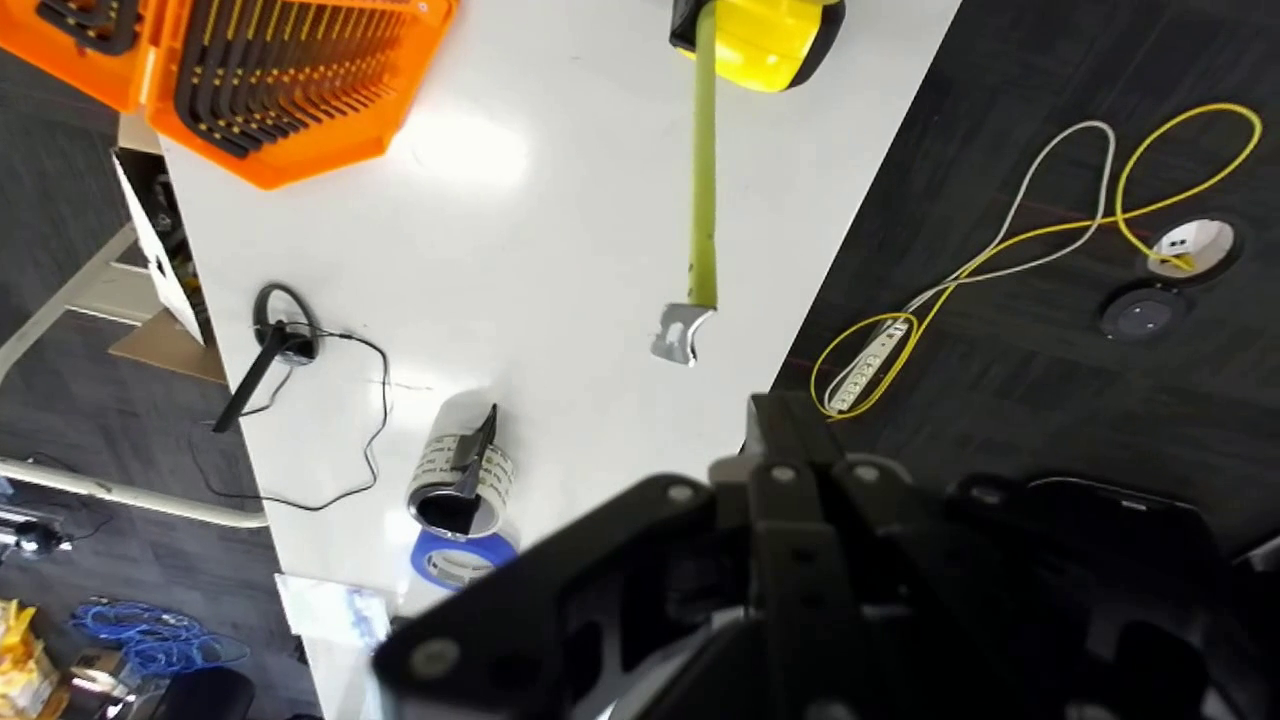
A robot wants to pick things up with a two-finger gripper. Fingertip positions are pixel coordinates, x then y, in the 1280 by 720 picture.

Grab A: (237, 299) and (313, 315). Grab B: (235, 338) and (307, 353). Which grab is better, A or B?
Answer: B

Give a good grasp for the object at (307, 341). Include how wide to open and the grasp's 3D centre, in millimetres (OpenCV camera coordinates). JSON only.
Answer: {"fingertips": [[235, 328], [300, 372]], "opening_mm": 57, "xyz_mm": [-294, -8, 572]}

